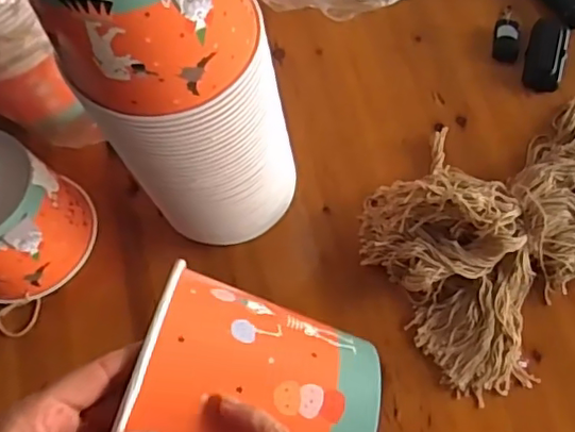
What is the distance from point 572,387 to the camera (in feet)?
2.120

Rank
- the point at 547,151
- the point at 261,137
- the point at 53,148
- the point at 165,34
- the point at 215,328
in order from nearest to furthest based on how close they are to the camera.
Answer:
the point at 215,328
the point at 165,34
the point at 261,137
the point at 547,151
the point at 53,148

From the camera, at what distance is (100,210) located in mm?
788

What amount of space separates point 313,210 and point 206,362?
431mm

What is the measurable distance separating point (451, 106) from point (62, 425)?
0.617 metres

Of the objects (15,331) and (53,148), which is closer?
(15,331)

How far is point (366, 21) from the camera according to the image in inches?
33.40

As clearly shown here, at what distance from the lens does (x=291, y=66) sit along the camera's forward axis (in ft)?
2.778

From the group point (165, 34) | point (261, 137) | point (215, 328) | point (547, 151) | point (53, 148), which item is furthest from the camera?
point (53, 148)

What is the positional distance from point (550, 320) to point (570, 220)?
0.116 metres

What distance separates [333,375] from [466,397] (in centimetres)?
35.2

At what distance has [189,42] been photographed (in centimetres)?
44.3

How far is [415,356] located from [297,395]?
1.187 feet

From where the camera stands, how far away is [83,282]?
766mm

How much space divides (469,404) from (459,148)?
307mm

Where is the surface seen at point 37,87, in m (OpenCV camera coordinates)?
(-0.273, -0.143, 0.740)

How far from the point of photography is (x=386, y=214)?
2.344ft

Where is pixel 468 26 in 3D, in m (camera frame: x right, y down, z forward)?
(0.248, -0.262, 0.822)

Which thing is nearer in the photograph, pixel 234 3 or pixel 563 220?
pixel 234 3

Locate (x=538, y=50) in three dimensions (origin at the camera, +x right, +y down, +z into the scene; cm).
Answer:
(33.7, -22.3, 79.1)

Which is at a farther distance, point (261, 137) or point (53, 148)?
point (53, 148)

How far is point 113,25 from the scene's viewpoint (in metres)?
0.413

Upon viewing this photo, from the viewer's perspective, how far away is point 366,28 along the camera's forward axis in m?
0.845
